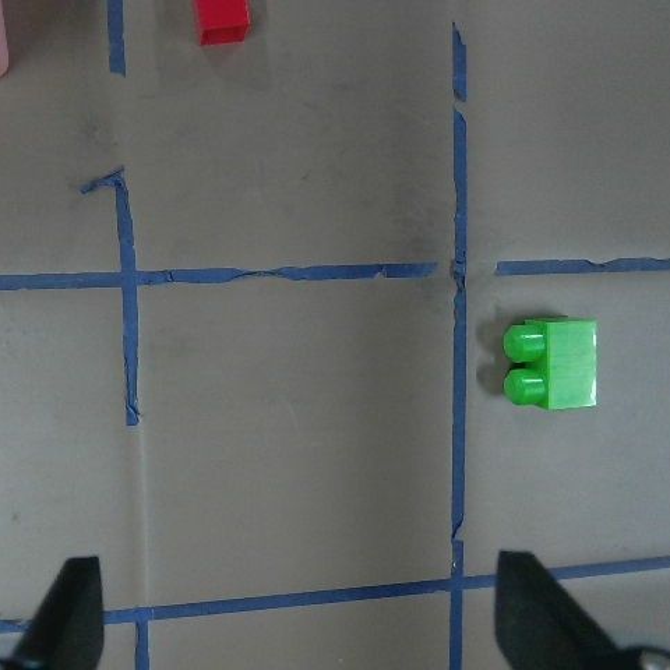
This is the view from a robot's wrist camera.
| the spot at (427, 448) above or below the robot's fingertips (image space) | above |
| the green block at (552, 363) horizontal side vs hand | right |
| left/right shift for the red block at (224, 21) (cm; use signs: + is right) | -2.7 |
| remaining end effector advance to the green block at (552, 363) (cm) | 29.7 |
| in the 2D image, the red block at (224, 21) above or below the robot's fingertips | above |
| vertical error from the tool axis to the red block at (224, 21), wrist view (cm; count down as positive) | -22.4 |
